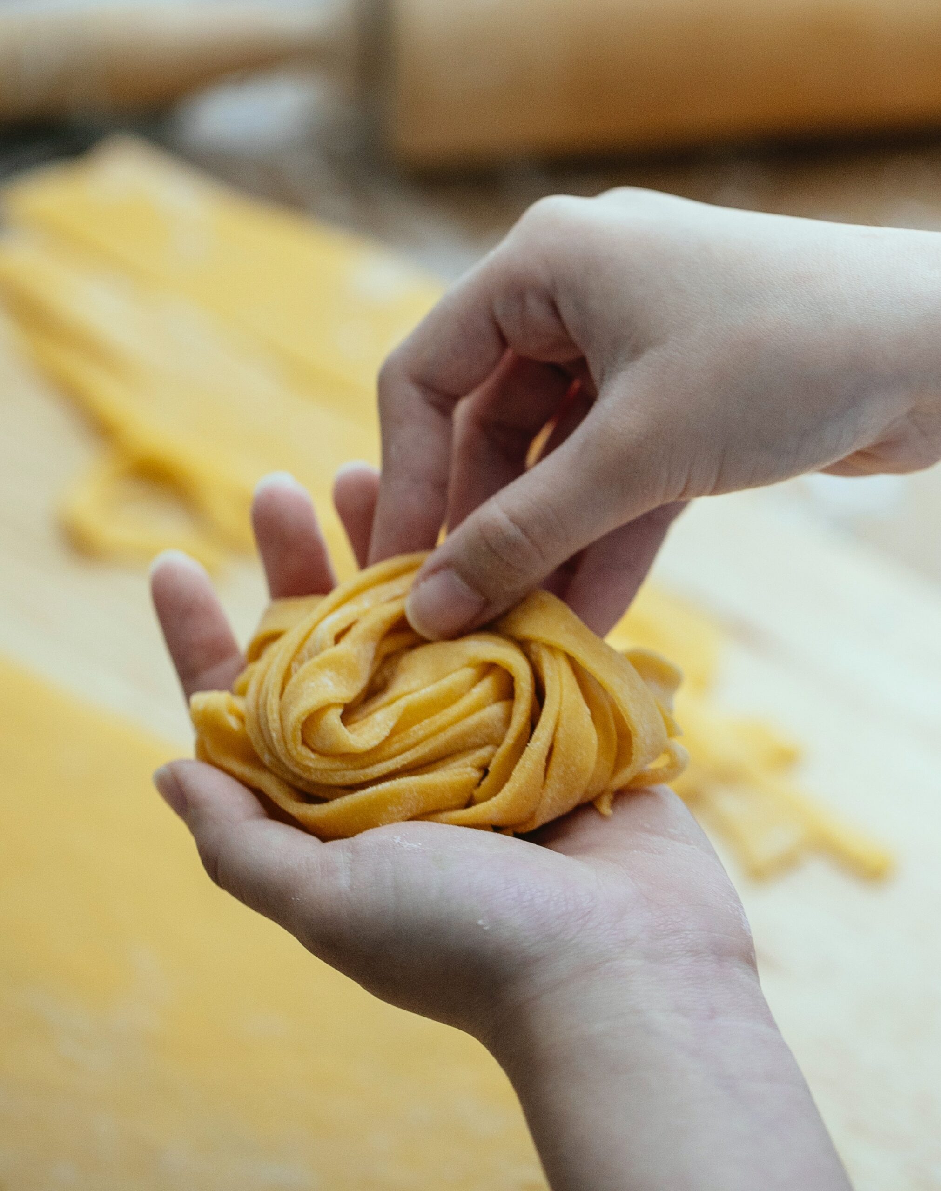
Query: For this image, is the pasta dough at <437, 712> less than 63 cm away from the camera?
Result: Yes
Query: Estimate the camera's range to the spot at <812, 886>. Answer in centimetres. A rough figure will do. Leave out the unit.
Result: 45
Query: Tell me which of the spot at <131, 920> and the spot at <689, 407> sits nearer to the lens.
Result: spot at <689, 407>
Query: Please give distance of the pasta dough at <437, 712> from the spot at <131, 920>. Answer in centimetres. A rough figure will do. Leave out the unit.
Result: 12
